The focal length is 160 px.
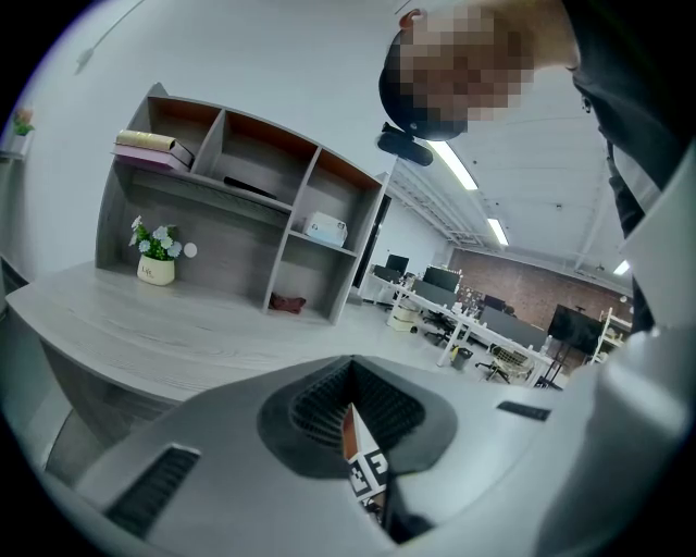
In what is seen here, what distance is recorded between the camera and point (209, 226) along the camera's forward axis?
1.359 feet

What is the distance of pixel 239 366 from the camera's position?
0.245 meters

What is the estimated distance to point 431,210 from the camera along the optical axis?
3.646 metres

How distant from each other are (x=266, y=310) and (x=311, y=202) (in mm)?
388

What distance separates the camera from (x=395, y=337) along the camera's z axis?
2.391m

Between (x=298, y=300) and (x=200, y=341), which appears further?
(x=298, y=300)

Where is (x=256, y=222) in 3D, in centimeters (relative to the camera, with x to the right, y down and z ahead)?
(-30.1, -18.3, 47.9)

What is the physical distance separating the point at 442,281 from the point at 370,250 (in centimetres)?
178.2

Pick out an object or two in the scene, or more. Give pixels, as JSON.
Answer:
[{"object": "flower pot", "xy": [156, 267]}]

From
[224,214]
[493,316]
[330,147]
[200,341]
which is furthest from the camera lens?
[493,316]

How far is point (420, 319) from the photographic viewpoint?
4.102 m

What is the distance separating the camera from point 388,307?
397.2 centimetres

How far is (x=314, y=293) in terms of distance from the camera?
0.634 metres

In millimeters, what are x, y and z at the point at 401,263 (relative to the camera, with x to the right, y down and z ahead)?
(1035, -282, 3067)

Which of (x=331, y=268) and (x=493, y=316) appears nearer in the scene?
(x=331, y=268)

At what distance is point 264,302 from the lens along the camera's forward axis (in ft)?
1.495

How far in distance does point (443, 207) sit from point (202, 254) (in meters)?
3.988

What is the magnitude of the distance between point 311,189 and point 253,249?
0.285 metres
